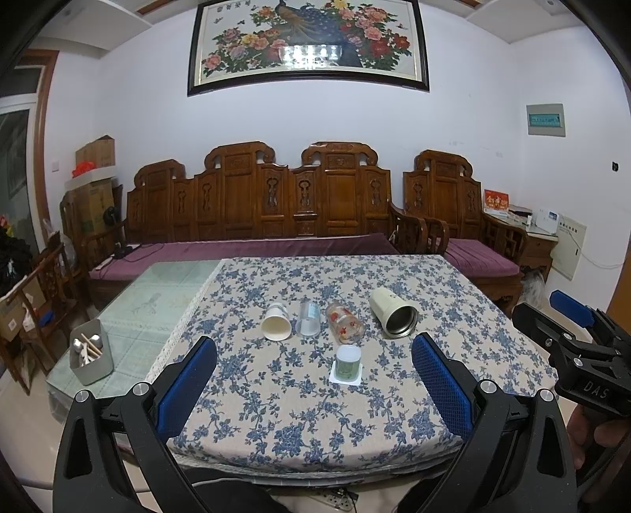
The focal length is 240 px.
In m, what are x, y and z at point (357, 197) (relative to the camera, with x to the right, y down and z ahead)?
(0.287, -0.481, 1.584)

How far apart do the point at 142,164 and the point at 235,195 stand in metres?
0.949

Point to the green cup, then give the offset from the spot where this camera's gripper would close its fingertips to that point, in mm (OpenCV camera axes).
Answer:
(347, 359), offset (59, 132, 287)

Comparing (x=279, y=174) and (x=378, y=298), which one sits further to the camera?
(x=279, y=174)

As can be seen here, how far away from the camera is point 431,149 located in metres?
1.493

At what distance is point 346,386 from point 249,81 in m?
1.856

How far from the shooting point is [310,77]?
130.0cm

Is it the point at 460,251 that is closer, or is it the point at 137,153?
the point at 460,251

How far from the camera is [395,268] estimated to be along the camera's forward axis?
2.982ft

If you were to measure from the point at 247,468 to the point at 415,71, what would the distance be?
2.206 metres

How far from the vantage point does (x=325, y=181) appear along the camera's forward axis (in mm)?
1562

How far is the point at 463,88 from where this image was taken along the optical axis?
1264mm

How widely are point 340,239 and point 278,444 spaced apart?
1.322 m

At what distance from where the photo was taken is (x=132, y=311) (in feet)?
2.083

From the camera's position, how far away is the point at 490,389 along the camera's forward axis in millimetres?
62

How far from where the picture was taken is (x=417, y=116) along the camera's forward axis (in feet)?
4.596

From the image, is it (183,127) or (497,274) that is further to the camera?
(183,127)

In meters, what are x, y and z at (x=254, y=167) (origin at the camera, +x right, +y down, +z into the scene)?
(-0.415, -0.697, 1.533)
